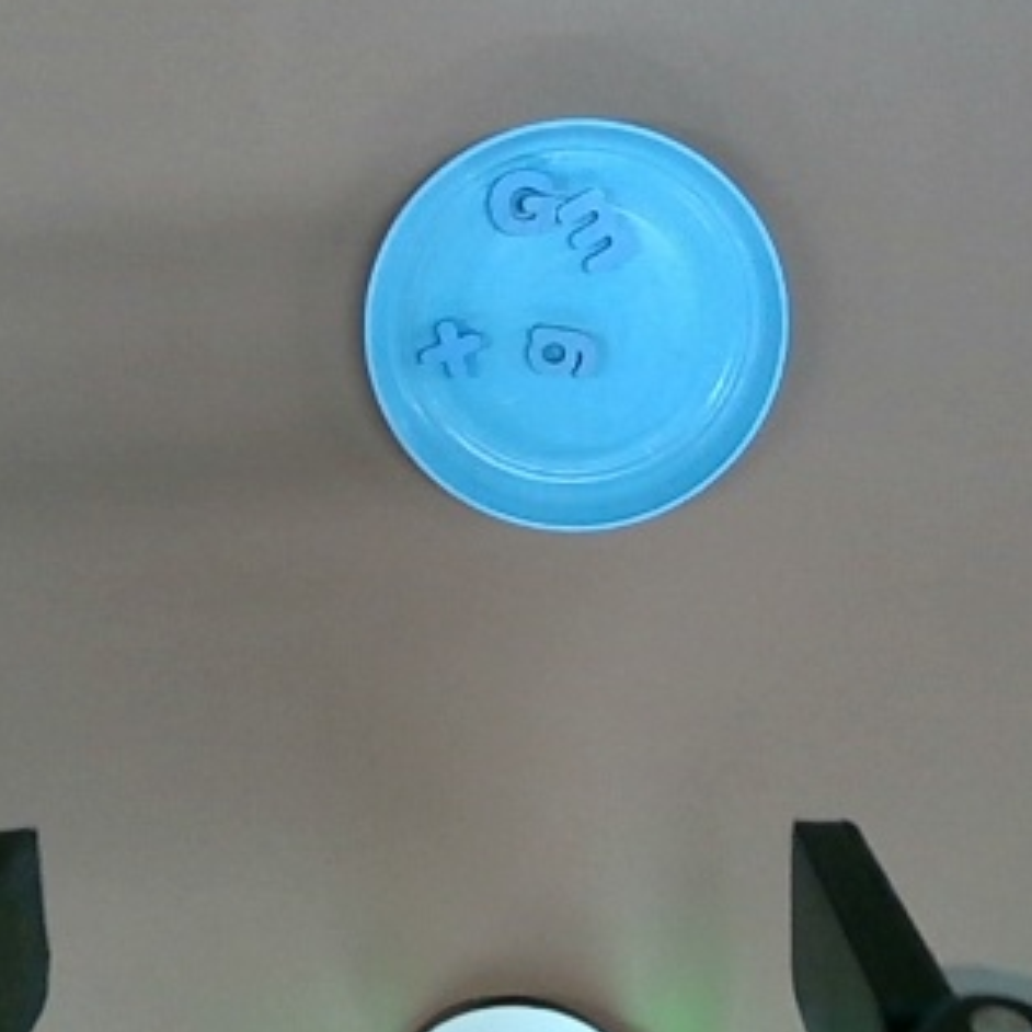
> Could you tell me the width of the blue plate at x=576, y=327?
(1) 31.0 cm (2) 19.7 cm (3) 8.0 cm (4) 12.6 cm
2
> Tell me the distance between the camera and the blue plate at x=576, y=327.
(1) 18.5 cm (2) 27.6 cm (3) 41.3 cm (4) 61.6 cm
4
